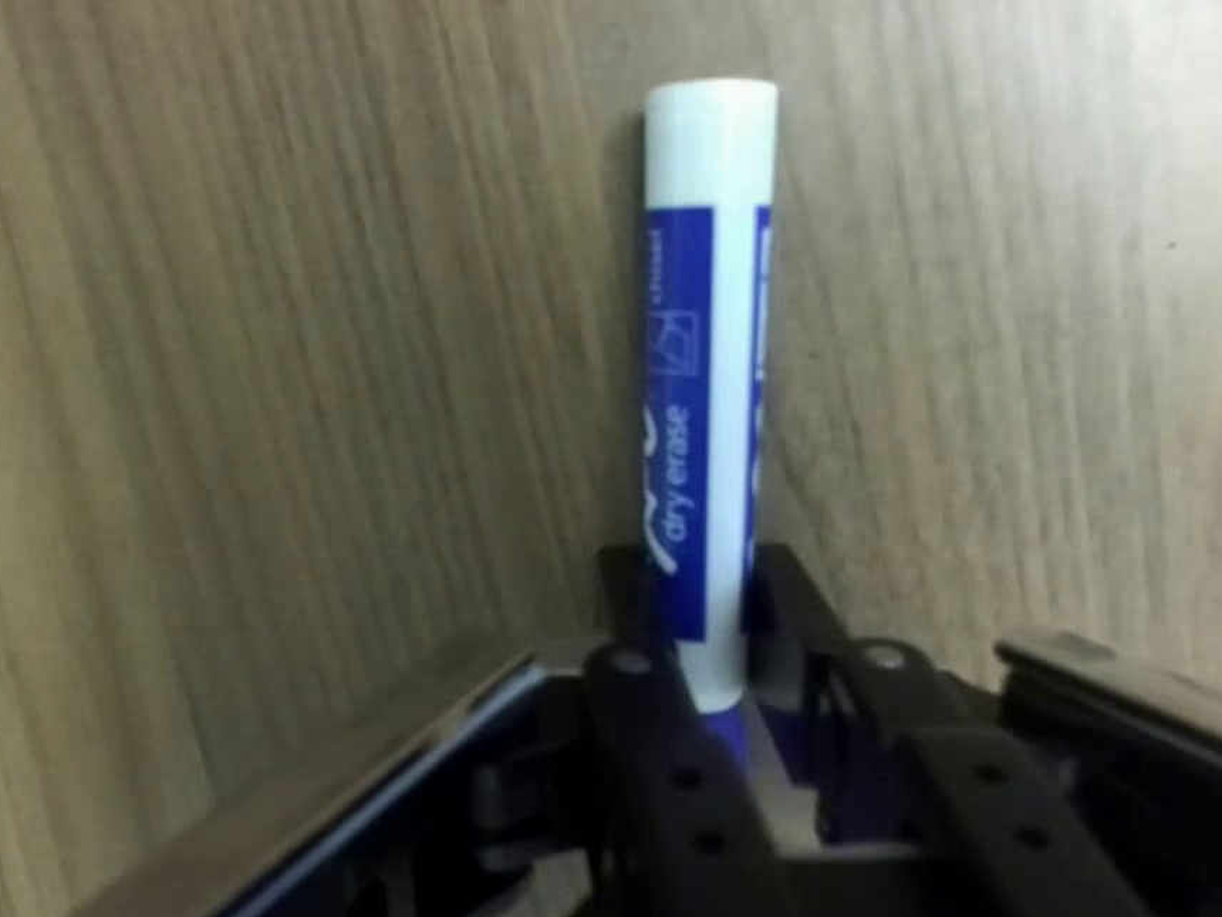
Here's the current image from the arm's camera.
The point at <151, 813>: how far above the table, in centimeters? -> 0.0 centimeters
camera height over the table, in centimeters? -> 17.3 centimeters
